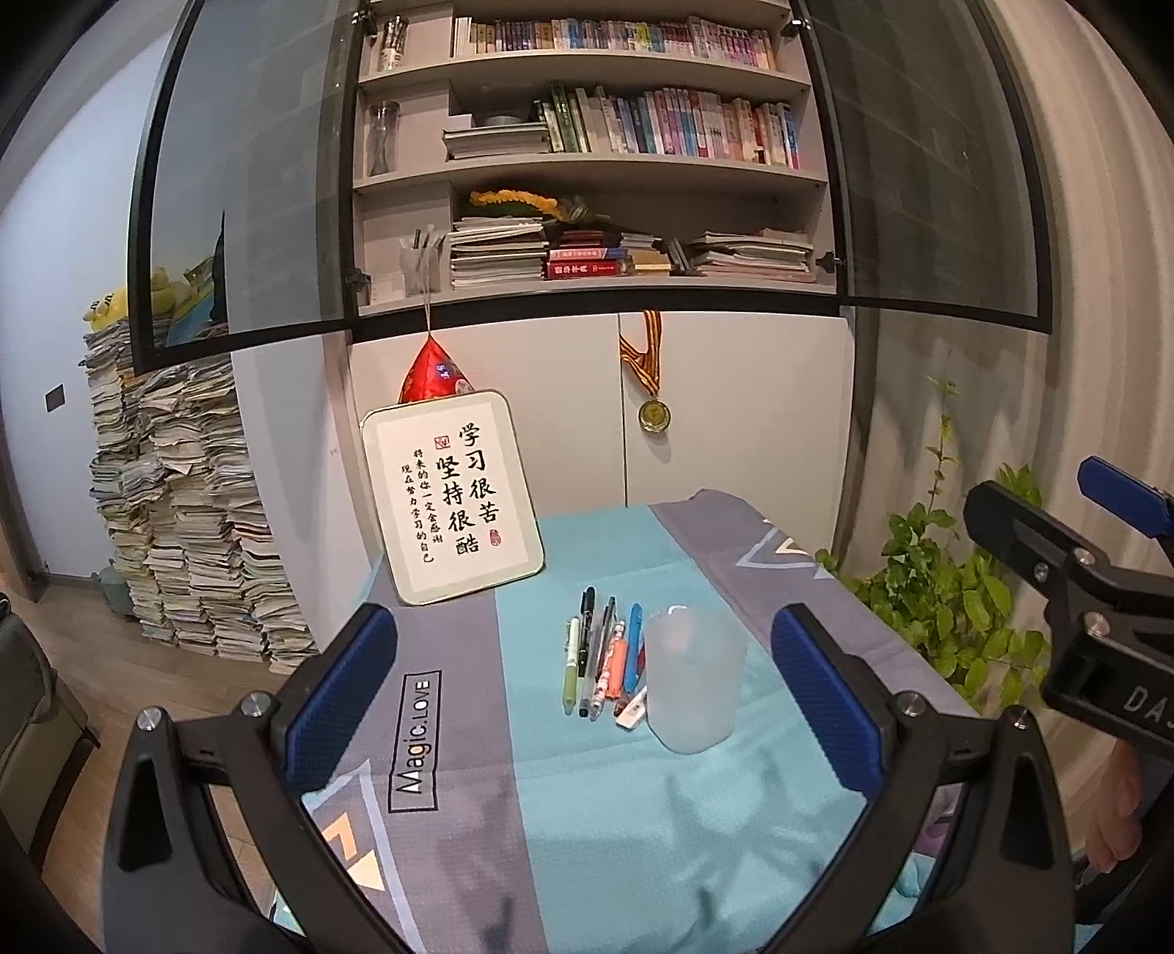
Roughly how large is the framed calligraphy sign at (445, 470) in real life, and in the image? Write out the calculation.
Physical size ≈ 24.2 cm
Edge pixels: (429, 400), (474, 592)
Size in the image = sqrt((474 - 429)^2 + (592 - 400)^2) = 197 px
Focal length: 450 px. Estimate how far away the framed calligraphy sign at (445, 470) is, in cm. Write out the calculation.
Distance = focal length * physical size / size in the image = 450 * 24.2 / 197 = 55.3 cm
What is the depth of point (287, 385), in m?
0.69
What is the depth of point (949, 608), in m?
0.57
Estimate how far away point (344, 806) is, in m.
0.24
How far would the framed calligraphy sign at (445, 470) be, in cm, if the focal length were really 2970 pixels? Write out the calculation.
Distance = focal length * physical size / size in the image = 2970 * 24.2 / 197 = 364.8 cm
